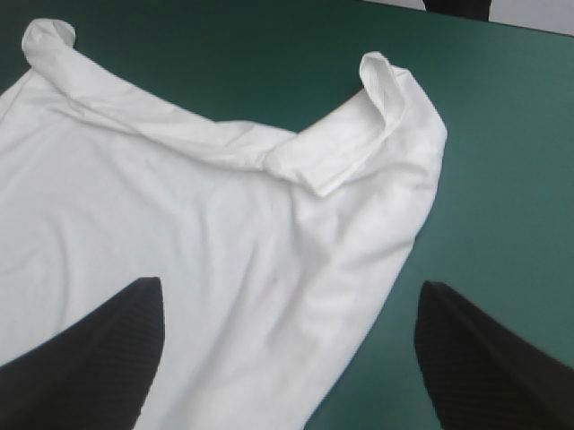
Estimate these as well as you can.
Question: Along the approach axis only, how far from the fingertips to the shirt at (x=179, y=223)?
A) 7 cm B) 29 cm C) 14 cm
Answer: B

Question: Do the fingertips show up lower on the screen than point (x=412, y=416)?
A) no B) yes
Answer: A

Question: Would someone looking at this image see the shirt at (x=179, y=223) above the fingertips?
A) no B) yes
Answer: B

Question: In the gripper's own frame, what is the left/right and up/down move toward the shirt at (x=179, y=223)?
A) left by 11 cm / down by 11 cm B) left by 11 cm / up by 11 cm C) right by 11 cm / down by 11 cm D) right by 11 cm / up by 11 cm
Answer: A

